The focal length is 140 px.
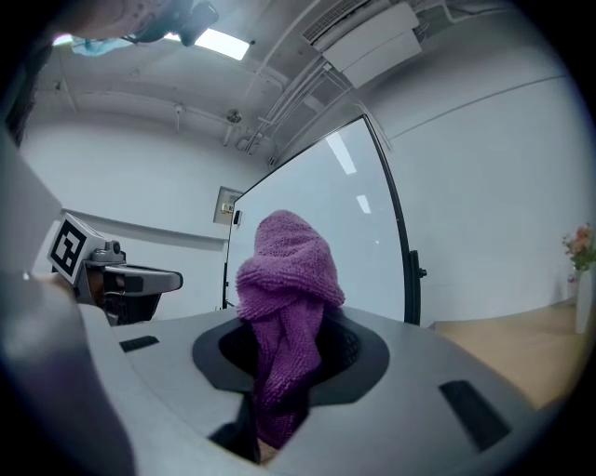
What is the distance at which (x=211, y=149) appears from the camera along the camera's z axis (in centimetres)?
188.1

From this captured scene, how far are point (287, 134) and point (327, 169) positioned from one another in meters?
2.08

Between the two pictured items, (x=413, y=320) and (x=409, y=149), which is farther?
(x=409, y=149)

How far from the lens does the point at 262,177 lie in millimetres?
2394

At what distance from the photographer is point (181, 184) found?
1536 mm

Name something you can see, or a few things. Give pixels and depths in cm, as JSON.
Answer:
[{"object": "purple cloth", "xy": [284, 307], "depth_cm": 7.0}]

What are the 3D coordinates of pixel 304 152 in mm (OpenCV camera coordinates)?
(52, -423, 686)

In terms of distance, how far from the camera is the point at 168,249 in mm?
1406

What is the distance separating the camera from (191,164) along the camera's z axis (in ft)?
5.42

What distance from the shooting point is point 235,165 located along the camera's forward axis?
2.10 metres

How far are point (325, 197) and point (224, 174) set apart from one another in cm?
202.1

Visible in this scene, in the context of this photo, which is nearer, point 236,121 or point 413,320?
point 413,320

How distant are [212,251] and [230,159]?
1511 mm

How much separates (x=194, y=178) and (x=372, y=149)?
7.047 feet

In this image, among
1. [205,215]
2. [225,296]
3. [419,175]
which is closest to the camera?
[419,175]

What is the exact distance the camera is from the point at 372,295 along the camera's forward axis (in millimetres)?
350

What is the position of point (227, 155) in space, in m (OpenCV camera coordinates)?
(-1.107, -1.282, 2.046)

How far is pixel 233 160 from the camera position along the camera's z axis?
2098mm
